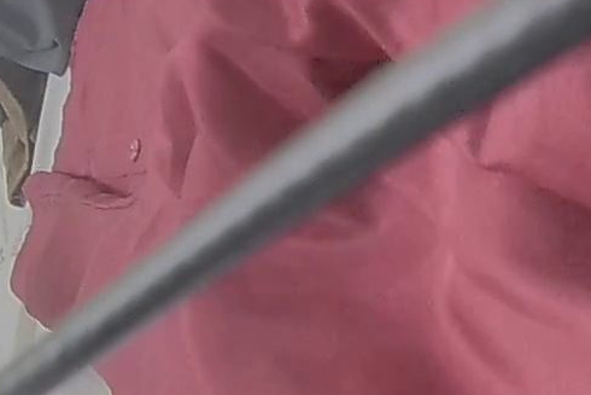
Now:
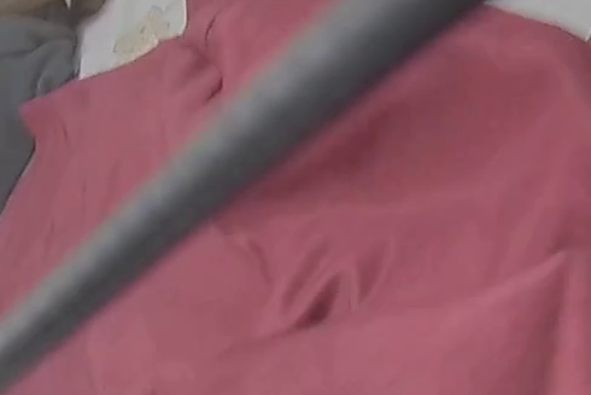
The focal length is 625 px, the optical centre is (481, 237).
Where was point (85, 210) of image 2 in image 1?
out of view
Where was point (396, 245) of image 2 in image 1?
out of view
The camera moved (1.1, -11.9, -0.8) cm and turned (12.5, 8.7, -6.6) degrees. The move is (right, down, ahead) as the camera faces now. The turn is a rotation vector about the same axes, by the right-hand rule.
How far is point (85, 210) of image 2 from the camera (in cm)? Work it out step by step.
Same point in image 1: out of view, so can't triangulate
Estimated depth ≈ 35.0 cm
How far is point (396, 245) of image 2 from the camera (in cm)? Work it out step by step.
Same point in image 1: out of view, so can't triangulate
Estimated depth ≈ 16.8 cm
